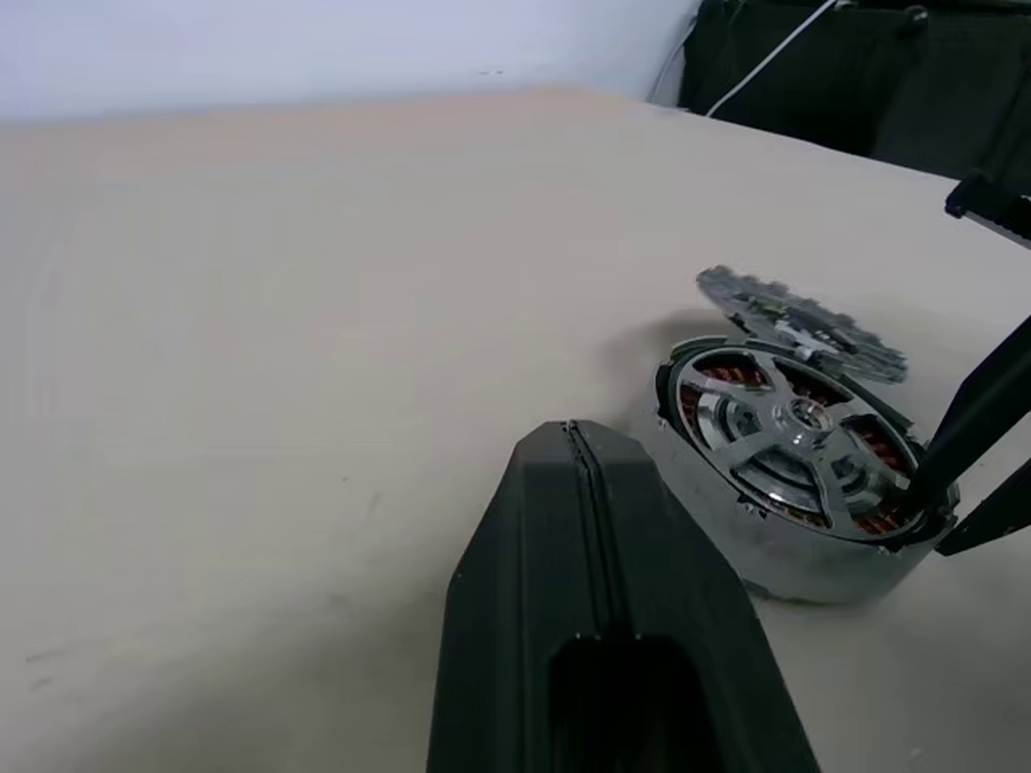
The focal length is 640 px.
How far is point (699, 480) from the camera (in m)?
0.170
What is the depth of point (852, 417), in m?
0.199
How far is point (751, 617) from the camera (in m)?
0.062
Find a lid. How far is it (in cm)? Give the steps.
Pixel: (825, 338)
Opposite edges: (698, 275), (904, 378)
Apparent size = √((904 - 698)² + (378 - 275)²) = 230 px
Actual size ≈ 8.9 cm
Depth = focal length × actual size / apparent size = 640 × 8.9 / 230 = 24.8 cm
